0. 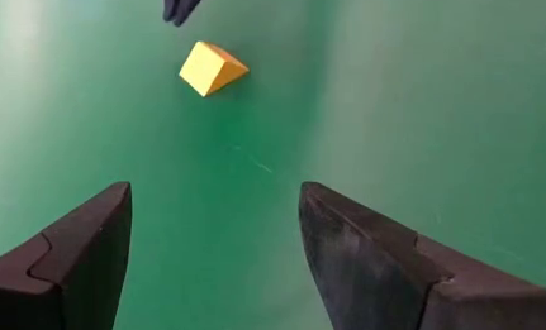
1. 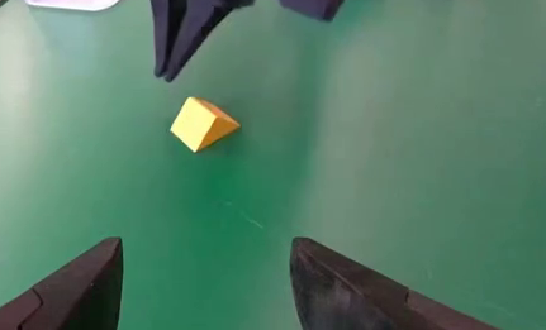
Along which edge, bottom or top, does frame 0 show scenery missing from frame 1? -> bottom
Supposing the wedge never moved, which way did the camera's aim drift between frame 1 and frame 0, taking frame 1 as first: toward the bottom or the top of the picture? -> the bottom
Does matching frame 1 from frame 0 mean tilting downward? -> no
